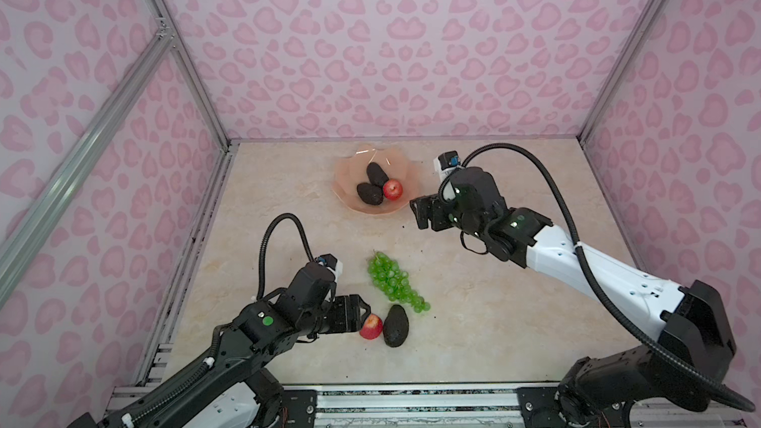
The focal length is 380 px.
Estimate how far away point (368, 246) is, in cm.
99.2
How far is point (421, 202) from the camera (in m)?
0.72
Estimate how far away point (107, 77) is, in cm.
77.4
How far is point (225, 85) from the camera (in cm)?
110.5
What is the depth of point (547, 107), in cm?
117.9
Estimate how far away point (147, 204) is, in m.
0.90
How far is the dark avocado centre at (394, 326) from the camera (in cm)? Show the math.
Endpoints: (394, 303), (394, 348)
Physical span ≈ 9.4 cm
Apparent span = 348 - 303 = 45 px
Distance from the camera = focal length · physical span / apparent span = 380 · 9.4 / 45 = 79.4 cm
